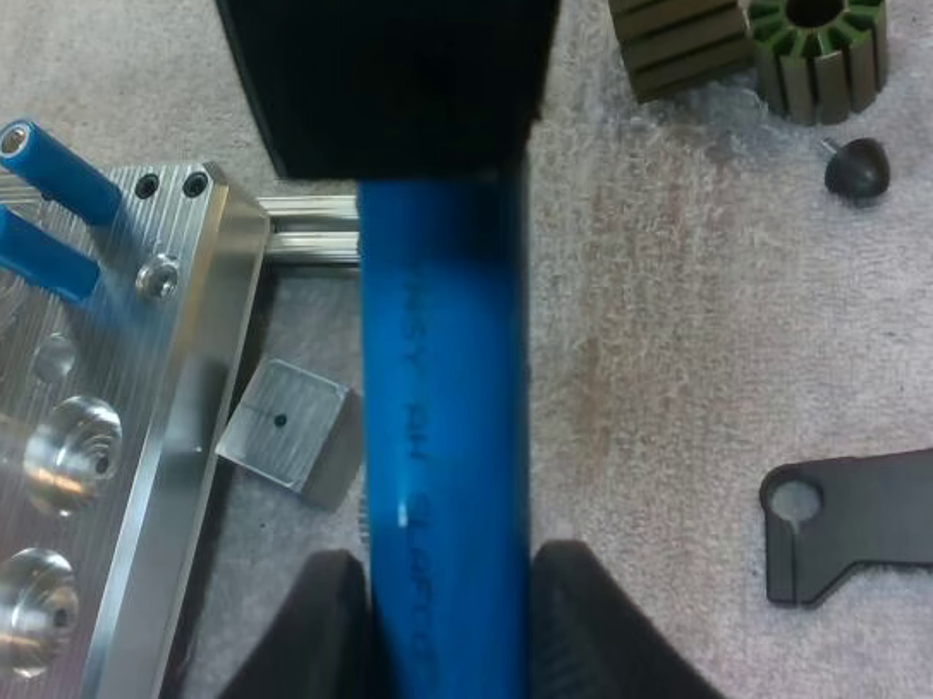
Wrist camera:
If the photo were rotated 180 degrees, which side would the ribbed disc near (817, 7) end up on, right or left?
left
Reading the image from its top edge downward, does the ribbed disc come after the blue cylinder near (26, 150)?
no
If the camera were pointing due south, would the ribbed disc be west or east of the blue cylinder near (26, 150)?
west
Hit the blue cylinder near (26, 150) sideways toward the nearest side edge of the frame. Which way is that, right or left?
left
